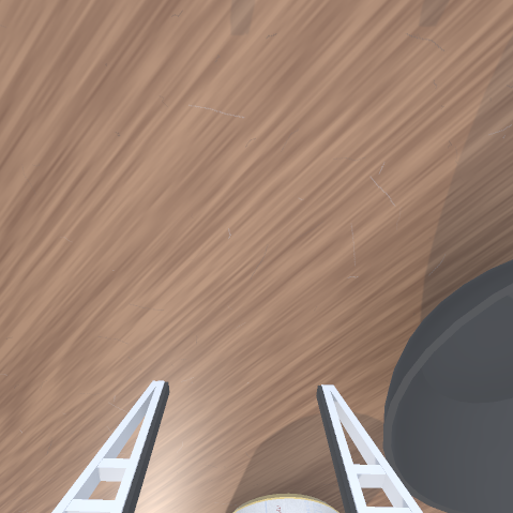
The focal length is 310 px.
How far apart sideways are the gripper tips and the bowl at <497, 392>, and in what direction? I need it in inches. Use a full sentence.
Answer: The lateral offset of the bowl at <497, 392> from the gripper fingertips is 5.0 in to the right.
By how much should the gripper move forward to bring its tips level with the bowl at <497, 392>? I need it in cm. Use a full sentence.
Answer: Projected onto the approach axis, the distance from the fingertips to the bowl at <497, 392> comes to 4.3 cm.
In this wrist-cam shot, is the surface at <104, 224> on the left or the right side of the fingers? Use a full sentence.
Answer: To line up with the surface at <104, 224>, the gripper must shift left.
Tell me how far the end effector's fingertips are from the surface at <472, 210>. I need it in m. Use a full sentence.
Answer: The separation between the fingertips and the surface at <472, 210> measures 0.108 m.
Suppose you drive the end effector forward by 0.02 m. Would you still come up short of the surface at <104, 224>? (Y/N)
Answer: Y
